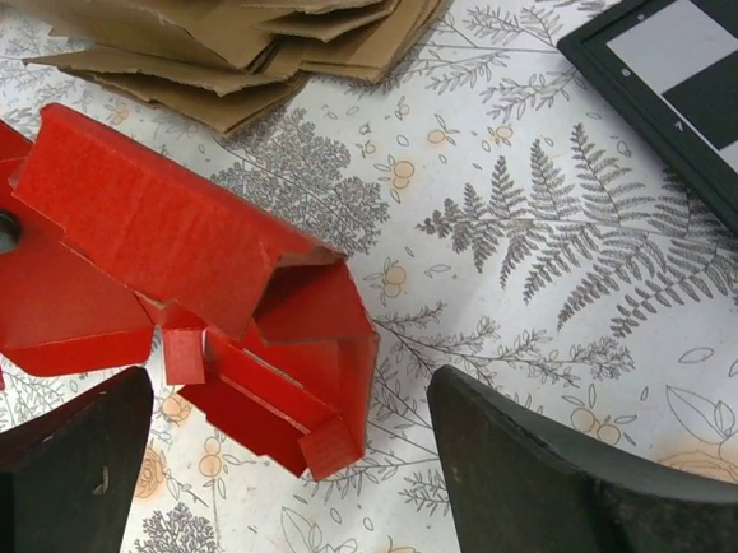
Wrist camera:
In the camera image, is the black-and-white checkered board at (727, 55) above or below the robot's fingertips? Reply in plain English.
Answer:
The black-and-white checkered board at (727, 55) appears above the robot's fingertips in the camera image.
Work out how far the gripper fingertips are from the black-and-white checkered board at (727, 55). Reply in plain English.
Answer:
Distance from the fingertips to the black-and-white checkered board at (727, 55): 233 mm.
